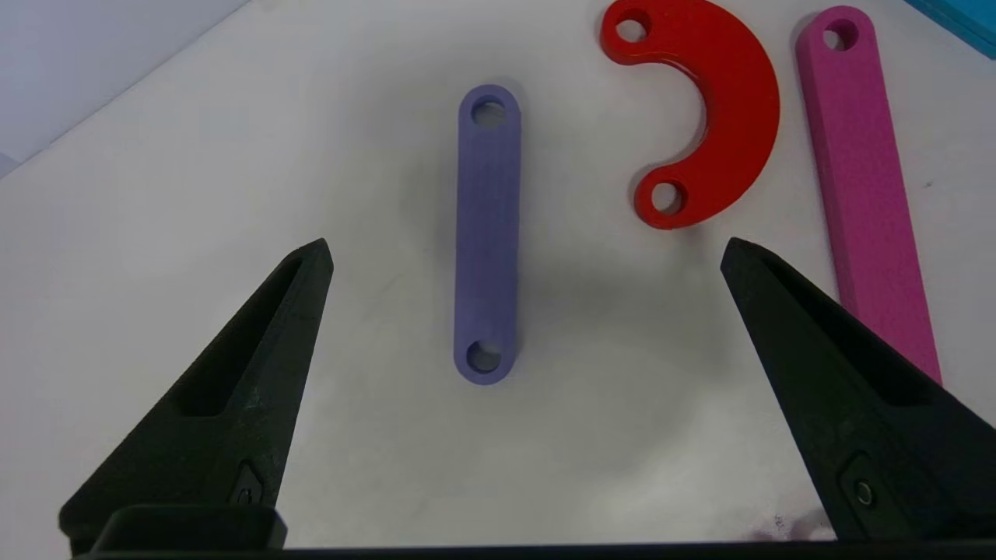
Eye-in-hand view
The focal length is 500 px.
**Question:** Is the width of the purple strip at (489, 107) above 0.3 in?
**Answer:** yes

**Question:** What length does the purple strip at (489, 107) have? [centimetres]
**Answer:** 8.8 cm

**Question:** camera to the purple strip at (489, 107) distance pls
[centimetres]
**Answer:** 15.2 cm

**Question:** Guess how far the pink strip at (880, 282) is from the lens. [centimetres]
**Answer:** 13.7 cm

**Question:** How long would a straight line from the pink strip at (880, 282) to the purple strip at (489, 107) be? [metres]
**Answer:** 0.121 m

